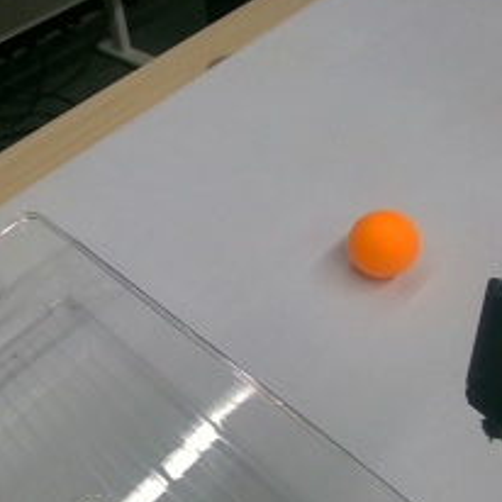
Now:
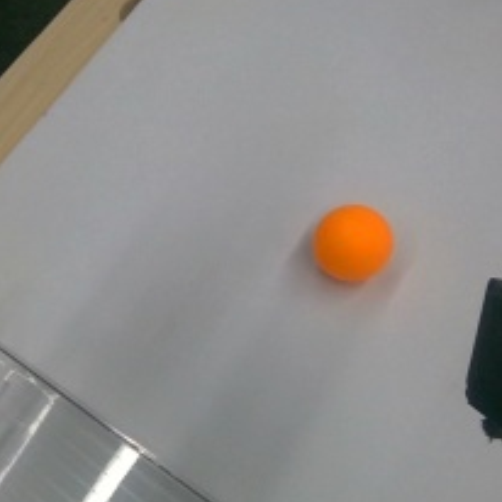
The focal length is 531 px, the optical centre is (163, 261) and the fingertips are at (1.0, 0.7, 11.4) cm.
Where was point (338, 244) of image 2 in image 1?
[370, 237]
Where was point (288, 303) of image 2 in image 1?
[318, 291]
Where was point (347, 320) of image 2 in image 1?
[369, 312]
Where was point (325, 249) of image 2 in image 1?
[357, 247]
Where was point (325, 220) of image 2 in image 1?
[360, 222]
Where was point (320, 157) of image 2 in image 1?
[361, 189]
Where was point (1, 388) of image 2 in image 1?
[45, 313]
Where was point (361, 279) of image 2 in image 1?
[389, 275]
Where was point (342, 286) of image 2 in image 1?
[370, 281]
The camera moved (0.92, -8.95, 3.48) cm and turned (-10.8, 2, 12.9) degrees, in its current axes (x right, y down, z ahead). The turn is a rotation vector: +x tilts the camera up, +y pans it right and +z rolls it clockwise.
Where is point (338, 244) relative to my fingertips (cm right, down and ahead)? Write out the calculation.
Same point in image 1: (370, 237)
Lens distortion: small
Corrected for the turn = (370, 237) rotated by (10.8, -2, -12.9) degrees = (334, 91)
Shift in y = 91 - 244 = -153 px
Pixels from centre = 91 - 261 = -170 px
Depth = (focal length * move down - pixels from centre * move ahead) / shift = (531 * (-8.95) - (-170) * 3.48) / (-153) = (-4752.45 - (-591.6)) / (-153) = -4160.85 / (-153) = 27.2 cm
Right of the camera = (x - centre x) * depth / focal length = (338 - 163) * 27.2 / 531 = 9.0 cm
Down from the camera = (y - centre y) * depth / focal length = (244 - 261) * 27.2 / 531 = -0.9 cm
From the fingertips = (right, down, depth) - fingertips = (9.0, -0.9, 27.2) - (1.0, 0.7, 11.4) = (8.0, -1.6, 15.8) cm
Between the fingers? no
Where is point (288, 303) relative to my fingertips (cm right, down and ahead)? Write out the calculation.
Same point in image 1: (318, 291)
Lens distortion: small
Corrected for the turn = (318, 291) rotated by (10.8, -2, -12.9) degrees = (292, 158)
Shift in y = 158 - 303 = -145 px
Pixels from centre = 158 - 261 = -103 px
Depth = (focal length * move down - pixels from centre * move ahead) / shift = (531 * (-8.95) - (-103) * 3.48) / (-145) = (-4752.45 - (-358.44)) / (-145) = -4394.01 / (-145) = 30.3 cm
Right of the camera = (x - centre x) * depth / focal length = (288 - 163) * 30.3 / 531 = 7.1 cm
Down from the camera = (y - centre y) * depth / focal length = (303 - 261) * 30.3 / 531 = 2.4 cm
From the fingertips = (right, down, depth) - fingertips = (7.1, 2.4, 30.3) - (1.0, 0.7, 11.4) = (6.1, 1.7, 18.9) cm
Between the fingers? no
